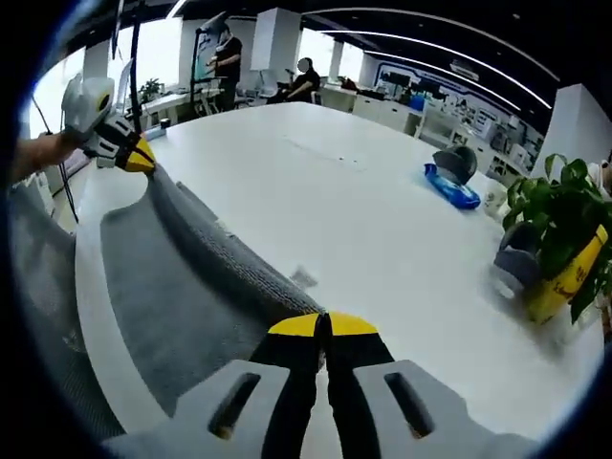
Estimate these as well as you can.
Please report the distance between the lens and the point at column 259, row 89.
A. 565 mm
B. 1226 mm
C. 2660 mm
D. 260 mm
C. 2660 mm
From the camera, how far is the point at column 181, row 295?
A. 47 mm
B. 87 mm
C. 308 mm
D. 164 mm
D. 164 mm
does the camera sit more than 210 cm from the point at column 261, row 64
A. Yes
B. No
A. Yes
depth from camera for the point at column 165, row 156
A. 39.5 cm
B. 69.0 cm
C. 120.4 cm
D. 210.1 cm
A. 39.5 cm
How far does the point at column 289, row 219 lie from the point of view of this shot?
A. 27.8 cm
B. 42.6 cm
A. 27.8 cm
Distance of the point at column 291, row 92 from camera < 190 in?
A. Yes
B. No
A. Yes
